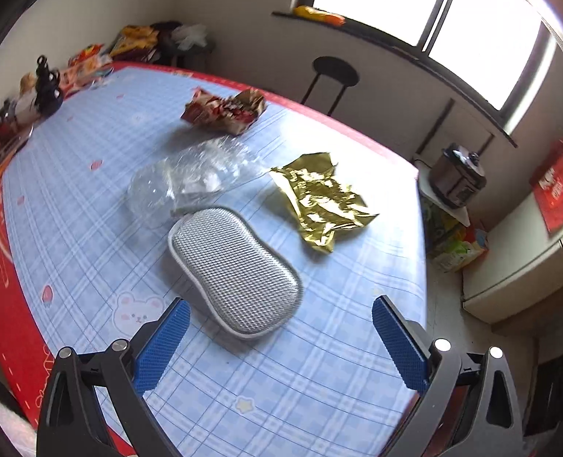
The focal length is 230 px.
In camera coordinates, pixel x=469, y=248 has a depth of 102.0cm.
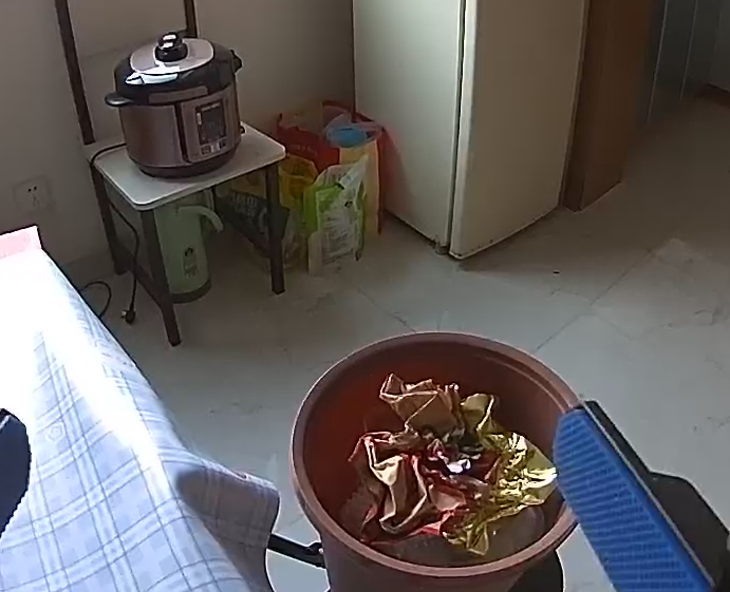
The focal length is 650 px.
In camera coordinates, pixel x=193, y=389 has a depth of 147.7cm.
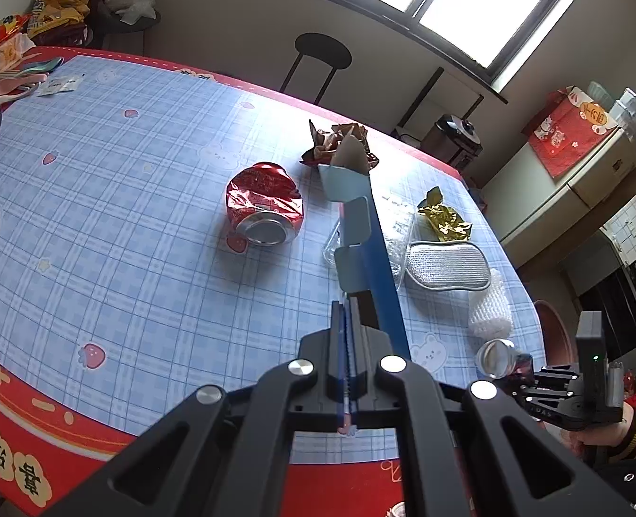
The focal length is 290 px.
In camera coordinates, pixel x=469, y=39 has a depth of 112.5cm.
